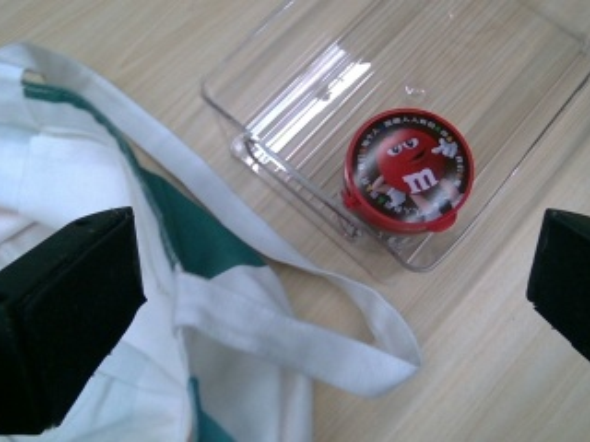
Identify whichever of point 487,205 and the white bag strap near 284,332 lies farther from the camera.
Point 487,205 sits farther back.
Work out whether point 218,218 or point 576,317 is the more distant one.
It would be point 218,218.
How much is the distance from point 294,153 to the white bag strap near 284,332 (m)?
0.150 metres or so.
Which sits further from the lens, point 155,402 or point 290,409?
Point 155,402, by depth.
In three-dimensional space, how far apart are point 576,317 and point 218,218 (m)?
It comes to 0.224 metres.
